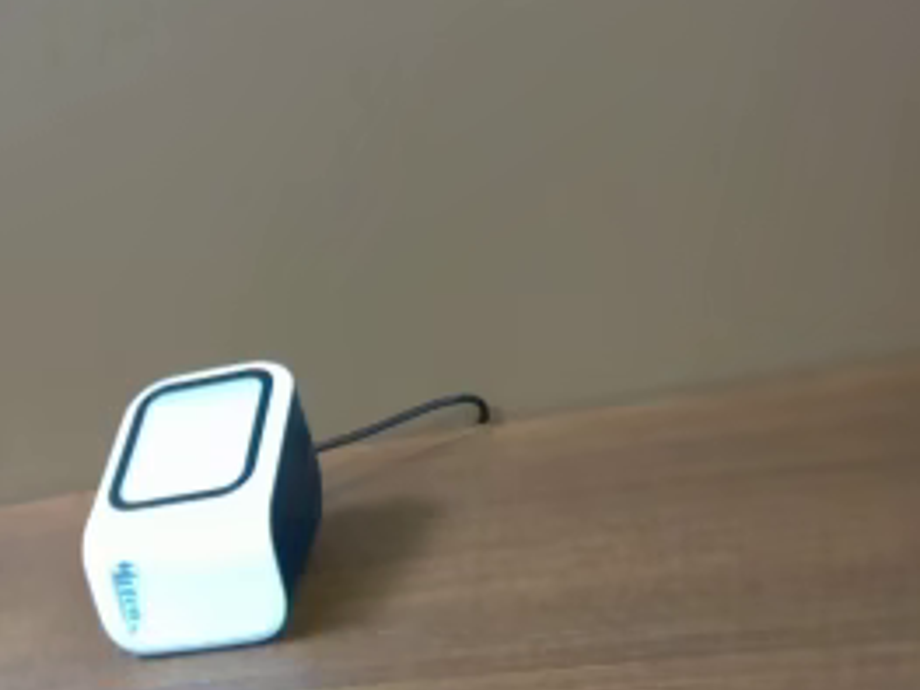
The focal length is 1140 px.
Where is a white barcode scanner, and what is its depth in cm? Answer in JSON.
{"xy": [211, 488], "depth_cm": 49.4}
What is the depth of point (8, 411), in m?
0.688
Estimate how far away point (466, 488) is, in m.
0.578
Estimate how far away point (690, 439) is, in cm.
56.4
